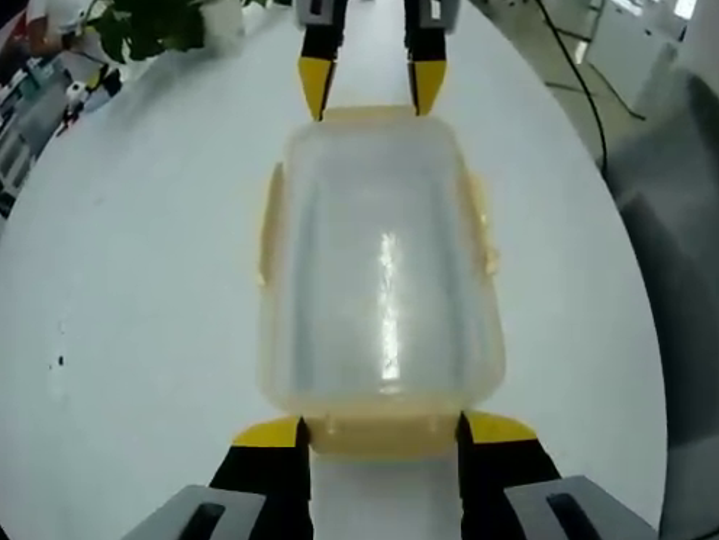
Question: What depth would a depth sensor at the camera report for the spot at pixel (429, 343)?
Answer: From the lens, the spot at pixel (429, 343) is about 7.2 inches away.

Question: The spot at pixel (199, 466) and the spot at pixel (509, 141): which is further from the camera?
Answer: In this photo, of the spot at pixel (199, 466) and the spot at pixel (509, 141), the more distant one is the spot at pixel (509, 141).

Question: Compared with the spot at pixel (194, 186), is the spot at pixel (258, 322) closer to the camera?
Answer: yes

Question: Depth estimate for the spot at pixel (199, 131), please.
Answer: From where the picture was taken, the spot at pixel (199, 131) is about 12.3 inches away.

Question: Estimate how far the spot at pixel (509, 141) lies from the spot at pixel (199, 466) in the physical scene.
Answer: The Euclidean distance from the spot at pixel (199, 466) to the spot at pixel (509, 141) measures 15.4 inches.

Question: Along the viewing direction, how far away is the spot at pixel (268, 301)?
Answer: By my estimate, the spot at pixel (268, 301) is 8.3 inches from the camera.

